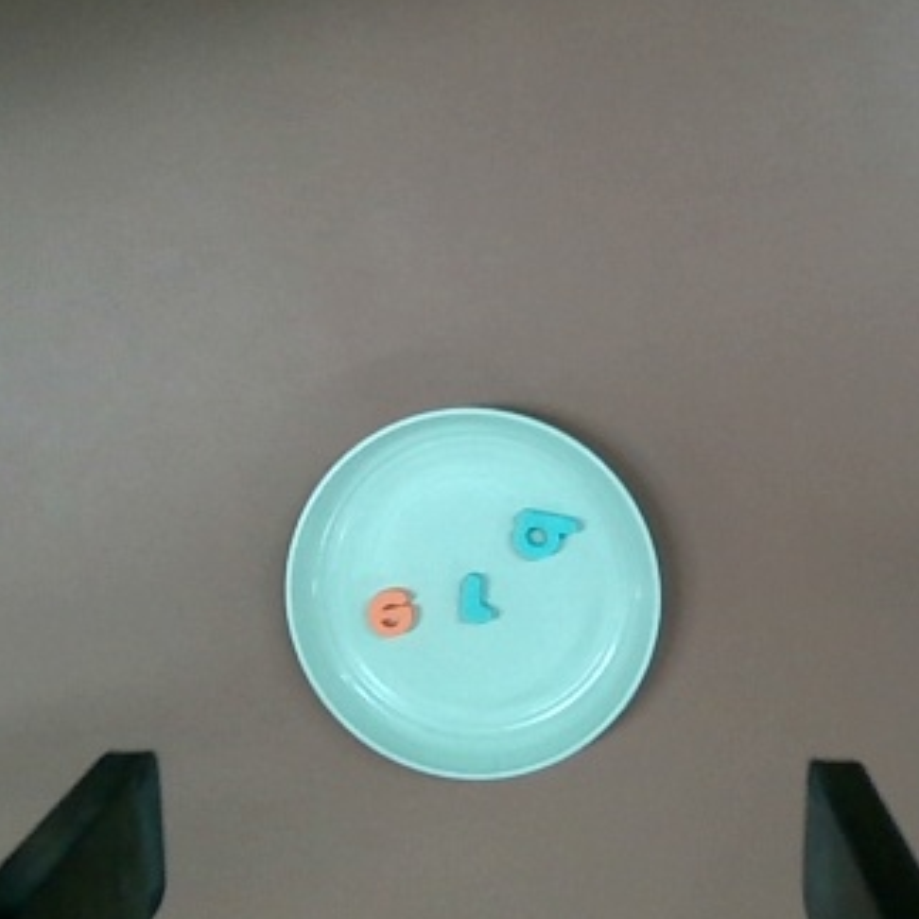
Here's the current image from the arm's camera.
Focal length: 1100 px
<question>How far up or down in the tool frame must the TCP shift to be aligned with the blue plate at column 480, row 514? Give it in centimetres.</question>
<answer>6.0 down</answer>
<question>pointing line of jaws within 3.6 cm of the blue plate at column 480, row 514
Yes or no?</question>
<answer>No.</answer>
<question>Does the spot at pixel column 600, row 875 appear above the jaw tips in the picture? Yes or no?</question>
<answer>No.</answer>
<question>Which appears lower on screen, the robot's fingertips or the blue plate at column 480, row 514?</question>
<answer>The robot's fingertips.</answer>
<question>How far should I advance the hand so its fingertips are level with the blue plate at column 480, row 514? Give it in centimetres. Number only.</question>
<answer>42.7</answer>
